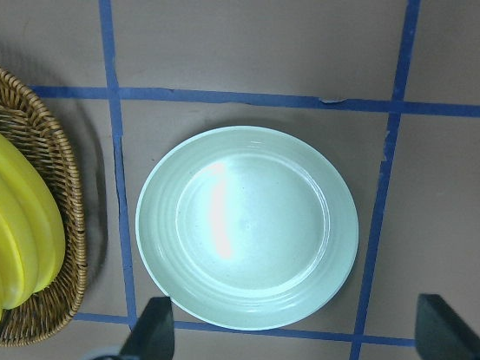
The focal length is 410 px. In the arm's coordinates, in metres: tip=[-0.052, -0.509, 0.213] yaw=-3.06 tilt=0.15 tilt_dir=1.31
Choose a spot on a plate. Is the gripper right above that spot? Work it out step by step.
Plate: at (246, 220)
Where the gripper would land: (294, 171)
Error right in the picture ~ -0.043 m
Error up in the picture ~ -0.047 m
Picture right, in the arm's axes = (cos(yaw), sin(yaw)) = (cos(-3.06), sin(-3.06)) = (-0.997, -0.082)
Picture up, in the arm's axes = (-sin(yaw), cos(yaw)) = (0.082, -0.997)
Move = error right * picture right + error up * picture up = -0.043 * (-0.997, -0.082) + (-0.047) * (0.082, -0.997) = (0.039, 0.050) m
Goal = tip + move = (-0.052, -0.509) + (0.039, 0.050) = (-0.013, -0.459) m
Length of the move = sqrt(0.039**2 + 0.050**2) = 0.063 m
Lined up (within 0.02 m)? 0.063 >= 0.02, so no
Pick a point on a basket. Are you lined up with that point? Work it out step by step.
Basket: at (11, 108)
Where the gripper would land: (294, 171)
Error right in the picture ~ -0.241 m
Error up in the picture ~ 0.058 m
Picture right, in the arm's axes = (cos(yaw), sin(yaw)) = (cos(-3.06), sin(-3.06)) = (-0.997, -0.082)
Picture up, in the arm's axes = (-sin(yaw), cos(yaw)) = (0.082, -0.997)
Move = error right * picture right + error up * picture up = -0.241 * (-0.997, -0.082) + 0.058 * (0.082, -0.997) = (0.245, -0.038) m
Goal = tip + move = (-0.052, -0.509) + (0.245, -0.038) = (0.193, -0.547) m
Length of the move = sqrt(0.245**2 + (-0.038)**2) = 0.248 m
Lined up (within 0.02 m)? 0.248 >= 0.02, so no
